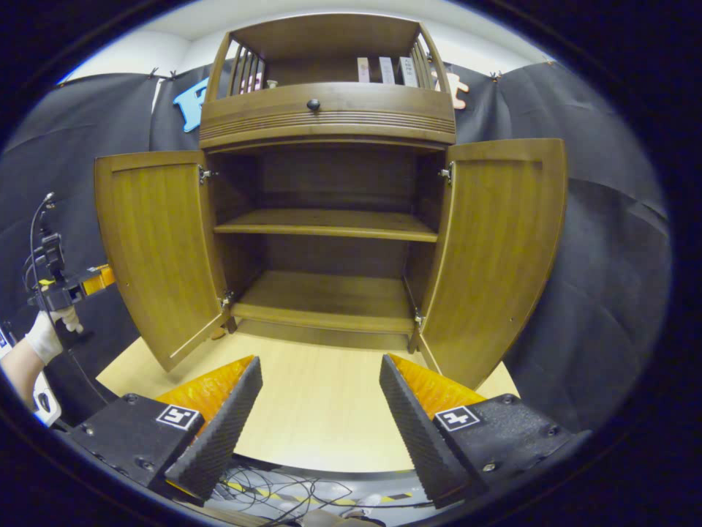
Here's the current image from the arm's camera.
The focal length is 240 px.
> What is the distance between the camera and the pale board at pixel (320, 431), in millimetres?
365
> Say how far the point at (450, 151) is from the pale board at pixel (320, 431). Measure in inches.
27.4
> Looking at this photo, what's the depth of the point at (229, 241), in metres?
0.607
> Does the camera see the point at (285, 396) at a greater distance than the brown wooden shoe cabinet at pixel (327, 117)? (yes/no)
yes
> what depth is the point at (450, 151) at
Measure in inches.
15.4
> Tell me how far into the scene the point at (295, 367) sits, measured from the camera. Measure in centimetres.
55.2
